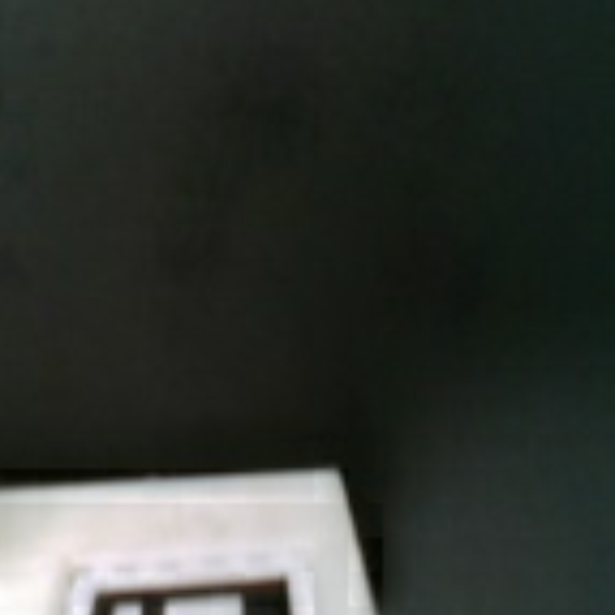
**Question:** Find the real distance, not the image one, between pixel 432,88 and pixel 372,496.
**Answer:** roughly 3.2 centimetres

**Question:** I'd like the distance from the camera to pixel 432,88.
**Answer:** roughly 8.9 centimetres

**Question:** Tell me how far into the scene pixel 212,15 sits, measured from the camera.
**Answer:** roughly 8.5 centimetres

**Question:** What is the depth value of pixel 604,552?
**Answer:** roughly 10.1 centimetres

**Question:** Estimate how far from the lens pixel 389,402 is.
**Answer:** roughly 9.4 centimetres

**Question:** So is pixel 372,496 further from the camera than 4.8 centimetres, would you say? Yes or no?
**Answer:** yes

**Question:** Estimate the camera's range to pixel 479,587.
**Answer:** roughly 10.0 centimetres

